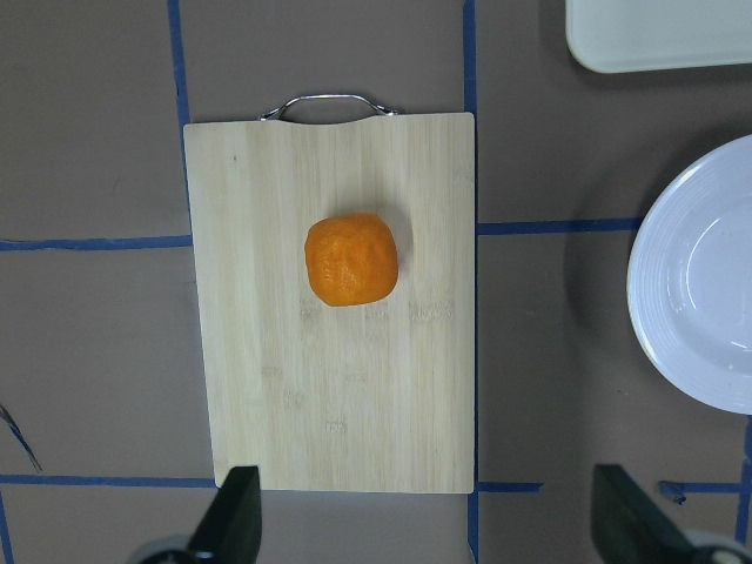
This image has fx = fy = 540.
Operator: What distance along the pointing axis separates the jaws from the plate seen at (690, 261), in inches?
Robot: 11.3 in
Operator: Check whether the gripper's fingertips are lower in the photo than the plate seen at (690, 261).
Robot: yes
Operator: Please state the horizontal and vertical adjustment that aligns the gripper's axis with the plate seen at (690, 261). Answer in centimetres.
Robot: right 23.6 cm and up 4.4 cm
